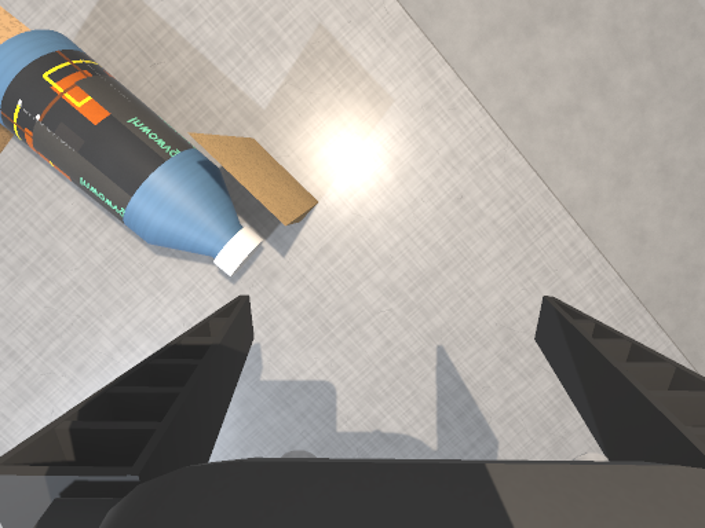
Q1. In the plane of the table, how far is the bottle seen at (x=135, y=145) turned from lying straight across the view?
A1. 41°

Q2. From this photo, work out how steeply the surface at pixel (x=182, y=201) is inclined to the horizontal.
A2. 32°

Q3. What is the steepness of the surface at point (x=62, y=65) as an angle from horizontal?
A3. 42°

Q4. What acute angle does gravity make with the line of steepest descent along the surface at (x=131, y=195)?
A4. 74°

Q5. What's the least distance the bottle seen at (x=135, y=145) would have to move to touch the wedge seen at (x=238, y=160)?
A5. 0.8 centimetres

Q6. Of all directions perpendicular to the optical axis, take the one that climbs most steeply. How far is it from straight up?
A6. 82°

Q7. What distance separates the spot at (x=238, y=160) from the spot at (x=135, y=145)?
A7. 5.5 centimetres

